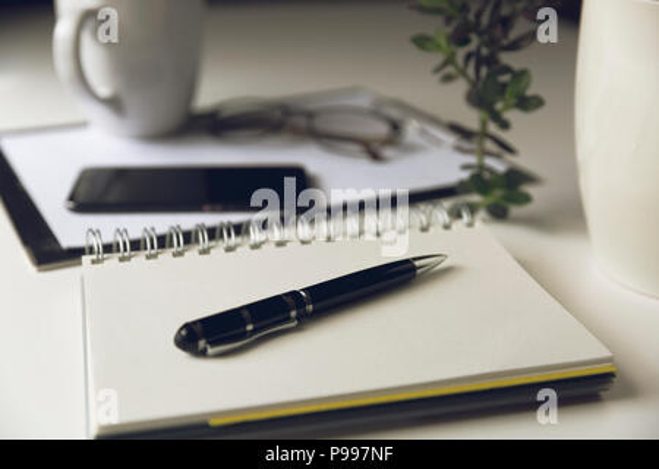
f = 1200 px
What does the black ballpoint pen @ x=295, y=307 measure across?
1.4 cm
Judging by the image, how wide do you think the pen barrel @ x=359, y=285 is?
1.2 cm
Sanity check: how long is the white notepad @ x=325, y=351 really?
22.0 cm
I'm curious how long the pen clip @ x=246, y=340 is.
4.2 cm
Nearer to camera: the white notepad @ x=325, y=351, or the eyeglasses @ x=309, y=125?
the white notepad
